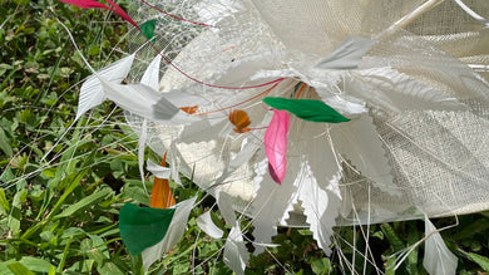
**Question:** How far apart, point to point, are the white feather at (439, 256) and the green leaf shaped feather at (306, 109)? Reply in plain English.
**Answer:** That's roughly 12.9 centimeters.

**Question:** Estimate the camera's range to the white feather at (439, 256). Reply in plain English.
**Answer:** 62.2 centimeters from the camera.

